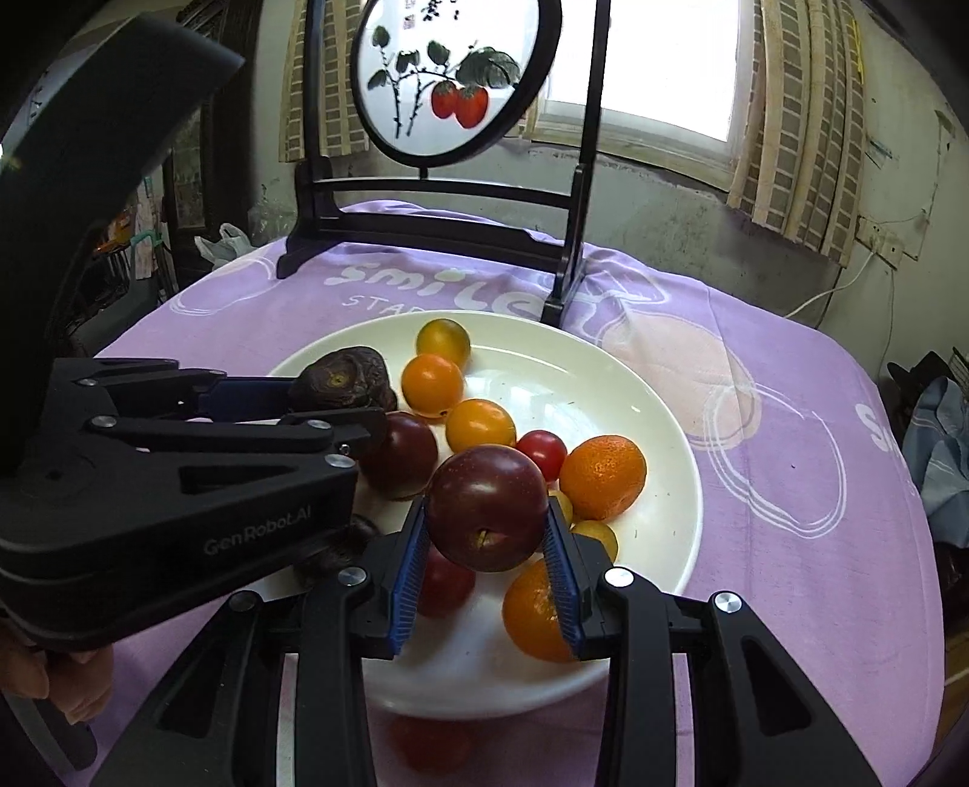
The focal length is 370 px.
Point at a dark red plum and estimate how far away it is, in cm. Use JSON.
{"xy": [487, 508], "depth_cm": 9.5}
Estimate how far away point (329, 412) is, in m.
0.118
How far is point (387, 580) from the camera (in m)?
0.074
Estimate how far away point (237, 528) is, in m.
0.049
